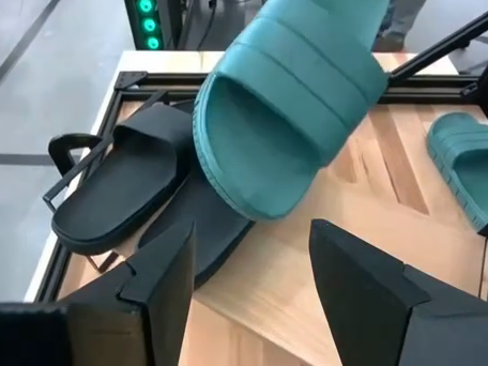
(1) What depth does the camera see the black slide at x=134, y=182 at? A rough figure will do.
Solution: 36 cm
